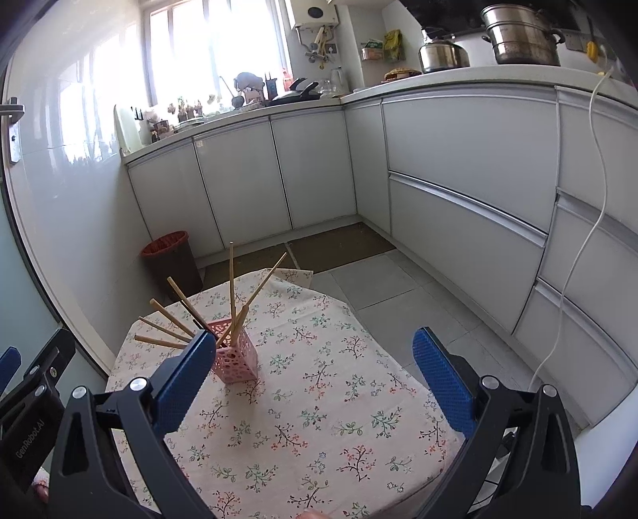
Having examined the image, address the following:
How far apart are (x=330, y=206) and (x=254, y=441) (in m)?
1.255

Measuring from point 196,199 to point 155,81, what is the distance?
47.72 inches

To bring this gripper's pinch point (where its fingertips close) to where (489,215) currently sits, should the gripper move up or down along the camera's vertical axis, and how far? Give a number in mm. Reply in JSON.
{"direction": "up", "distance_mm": 165}

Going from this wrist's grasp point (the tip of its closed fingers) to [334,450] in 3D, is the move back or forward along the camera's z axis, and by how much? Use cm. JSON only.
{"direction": "forward", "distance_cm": 14.1}

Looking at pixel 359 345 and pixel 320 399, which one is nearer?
pixel 320 399

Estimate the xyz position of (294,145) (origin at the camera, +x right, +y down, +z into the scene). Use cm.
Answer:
(-10.3, -60.4, 115.4)

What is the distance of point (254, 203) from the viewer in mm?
1244

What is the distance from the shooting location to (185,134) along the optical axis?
0.952 metres

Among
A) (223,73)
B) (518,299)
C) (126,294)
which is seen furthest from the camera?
(223,73)

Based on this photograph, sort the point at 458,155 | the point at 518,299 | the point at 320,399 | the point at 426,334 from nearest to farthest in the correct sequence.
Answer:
the point at 426,334, the point at 320,399, the point at 518,299, the point at 458,155

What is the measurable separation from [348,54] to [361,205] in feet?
3.704

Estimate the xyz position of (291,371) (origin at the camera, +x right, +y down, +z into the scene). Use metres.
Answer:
(-0.041, 0.189, 0.404)

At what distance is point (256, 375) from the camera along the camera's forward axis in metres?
0.399

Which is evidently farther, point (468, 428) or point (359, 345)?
point (359, 345)

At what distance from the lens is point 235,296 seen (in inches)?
24.02

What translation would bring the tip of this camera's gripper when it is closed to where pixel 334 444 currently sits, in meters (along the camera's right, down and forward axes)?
(0.026, 0.218, 0.150)

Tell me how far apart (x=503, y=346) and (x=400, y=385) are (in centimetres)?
52.7

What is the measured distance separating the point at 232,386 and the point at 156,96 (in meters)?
1.996

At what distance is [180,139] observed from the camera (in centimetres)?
95.5

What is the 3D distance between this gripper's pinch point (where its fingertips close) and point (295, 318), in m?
0.405

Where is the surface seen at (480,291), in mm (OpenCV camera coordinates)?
(514, 85, 635)

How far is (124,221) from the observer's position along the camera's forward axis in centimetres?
87.8

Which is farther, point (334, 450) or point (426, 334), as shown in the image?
point (334, 450)

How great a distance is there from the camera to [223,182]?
1140 mm

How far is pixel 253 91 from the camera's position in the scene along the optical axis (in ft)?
4.340

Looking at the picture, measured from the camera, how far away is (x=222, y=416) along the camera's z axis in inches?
13.14

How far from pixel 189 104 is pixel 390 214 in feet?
5.168
